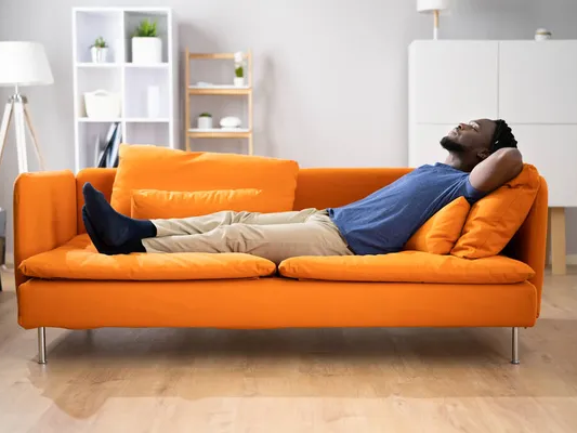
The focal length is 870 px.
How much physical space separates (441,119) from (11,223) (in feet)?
10.2

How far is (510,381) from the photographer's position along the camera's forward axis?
304 centimetres

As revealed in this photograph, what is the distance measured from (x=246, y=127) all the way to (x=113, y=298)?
3089 millimetres

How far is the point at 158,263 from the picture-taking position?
10.5ft

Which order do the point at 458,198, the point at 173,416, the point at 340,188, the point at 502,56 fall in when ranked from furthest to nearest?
the point at 502,56, the point at 340,188, the point at 458,198, the point at 173,416

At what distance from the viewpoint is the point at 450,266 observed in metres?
3.21

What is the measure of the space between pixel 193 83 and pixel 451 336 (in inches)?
120

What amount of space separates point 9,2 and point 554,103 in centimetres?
375

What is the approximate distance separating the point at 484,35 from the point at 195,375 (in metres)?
3.89

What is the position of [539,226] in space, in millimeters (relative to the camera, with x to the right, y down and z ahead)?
(950, 39, 3309)

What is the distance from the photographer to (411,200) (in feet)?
11.5

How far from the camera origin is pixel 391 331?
12.8 feet

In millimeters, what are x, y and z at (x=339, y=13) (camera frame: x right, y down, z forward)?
(354, -1411, 6066)

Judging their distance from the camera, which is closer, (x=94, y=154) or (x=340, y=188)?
(x=340, y=188)

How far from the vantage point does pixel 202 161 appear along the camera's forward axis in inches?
158

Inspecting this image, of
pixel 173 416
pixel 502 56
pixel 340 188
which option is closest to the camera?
pixel 173 416

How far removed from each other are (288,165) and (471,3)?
276 cm

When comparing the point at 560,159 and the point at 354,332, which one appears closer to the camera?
the point at 354,332

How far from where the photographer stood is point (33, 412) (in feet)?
8.76

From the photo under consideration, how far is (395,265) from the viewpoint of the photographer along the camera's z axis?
321 centimetres

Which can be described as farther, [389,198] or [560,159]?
[560,159]

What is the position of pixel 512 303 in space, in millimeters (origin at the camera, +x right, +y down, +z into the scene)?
(823, 320, 3212)

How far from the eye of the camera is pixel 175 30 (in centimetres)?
589
